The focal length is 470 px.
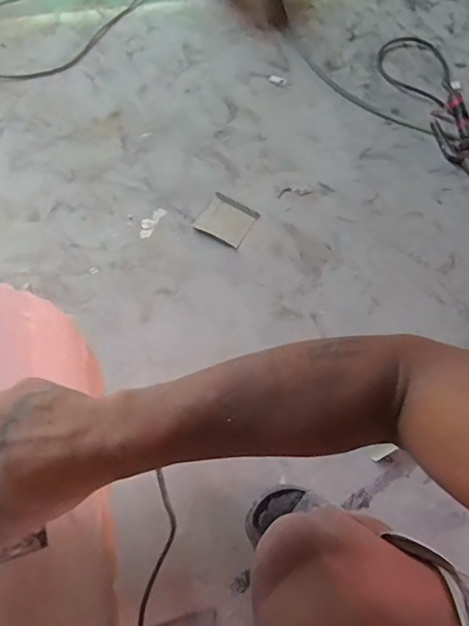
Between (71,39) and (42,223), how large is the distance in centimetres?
65.2

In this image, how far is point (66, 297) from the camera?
990 mm

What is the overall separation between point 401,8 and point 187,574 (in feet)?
5.42

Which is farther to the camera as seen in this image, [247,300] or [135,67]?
[135,67]

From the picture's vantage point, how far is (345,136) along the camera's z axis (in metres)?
1.20

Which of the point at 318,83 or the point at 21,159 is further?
the point at 318,83

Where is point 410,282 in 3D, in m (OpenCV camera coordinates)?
(0.382, -0.067, 1.008)

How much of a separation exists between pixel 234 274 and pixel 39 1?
1.26 metres

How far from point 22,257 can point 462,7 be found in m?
1.54

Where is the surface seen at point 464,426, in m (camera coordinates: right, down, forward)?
(0.136, 0.067, 0.274)

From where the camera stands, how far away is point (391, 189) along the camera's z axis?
1140mm

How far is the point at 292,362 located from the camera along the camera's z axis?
33.1cm

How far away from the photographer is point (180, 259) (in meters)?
1.03

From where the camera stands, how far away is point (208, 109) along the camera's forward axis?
1.26m

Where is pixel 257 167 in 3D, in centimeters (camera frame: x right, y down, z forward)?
(5.9, -36.2, 116.2)

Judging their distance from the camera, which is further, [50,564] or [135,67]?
[135,67]

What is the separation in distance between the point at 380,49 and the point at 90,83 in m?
0.85

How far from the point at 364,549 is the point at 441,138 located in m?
1.12

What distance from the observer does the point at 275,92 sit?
1.27m

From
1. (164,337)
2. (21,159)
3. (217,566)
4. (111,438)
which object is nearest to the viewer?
(111,438)

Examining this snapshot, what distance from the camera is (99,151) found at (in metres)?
1.18

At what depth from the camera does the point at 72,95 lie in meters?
1.26

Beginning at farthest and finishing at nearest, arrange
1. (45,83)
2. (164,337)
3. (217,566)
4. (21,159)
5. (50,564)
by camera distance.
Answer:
(45,83) → (21,159) → (164,337) → (217,566) → (50,564)
